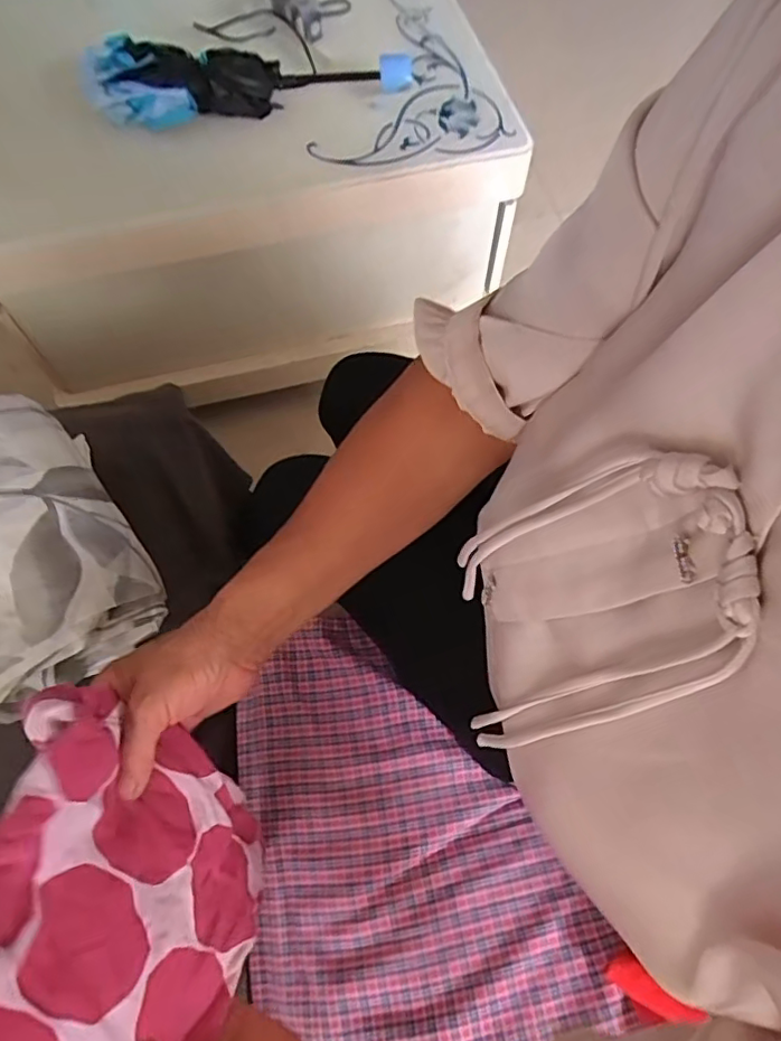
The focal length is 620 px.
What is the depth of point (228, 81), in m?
0.699
